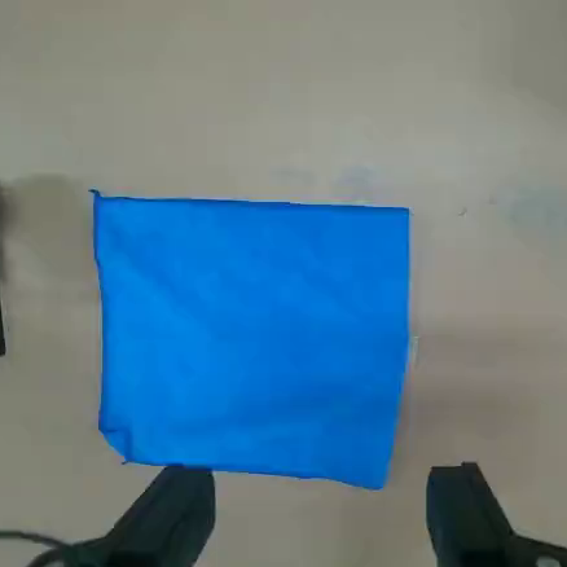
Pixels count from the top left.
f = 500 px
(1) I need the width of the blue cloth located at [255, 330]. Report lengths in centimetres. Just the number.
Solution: 38
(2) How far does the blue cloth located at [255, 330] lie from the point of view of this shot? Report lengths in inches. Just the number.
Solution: 24
